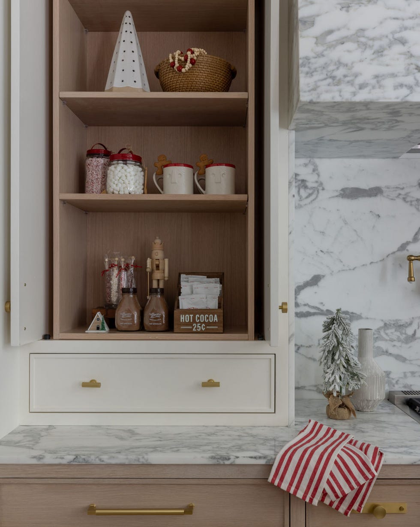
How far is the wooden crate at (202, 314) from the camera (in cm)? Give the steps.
Edges: (198, 272), (198, 333)
True span ≈ 18.6 cm
Apparent span = 333 - 272 = 61 px
Focal length ≈ 470 px
Distance = focal length * true span / apparent span = 470 * 18.6 / 61 = 143.3 cm
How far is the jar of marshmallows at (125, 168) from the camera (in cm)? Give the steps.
Edges: (125, 148), (125, 194)
True span ≈ 14.5 cm
Apparent span = 194 - 148 = 46 px
Distance = focal length * true span / apparent span = 470 * 14.5 / 46 = 148.2 cm
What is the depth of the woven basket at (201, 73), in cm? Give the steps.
Edges: (154, 73), (236, 73)
True span ≈ 25.9 cm
Apparent span = 236 - 154 = 82 px
Distance = focal length * true span / apparent span = 470 * 25.9 / 82 = 148.5 cm
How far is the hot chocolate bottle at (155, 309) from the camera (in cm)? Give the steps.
Edges: (155, 287), (155, 331)
True span ≈ 13.7 cm
Apparent span = 331 - 287 = 44 px
Distance = focal length * true span / apparent span = 470 * 13.7 / 44 = 146.3 cm
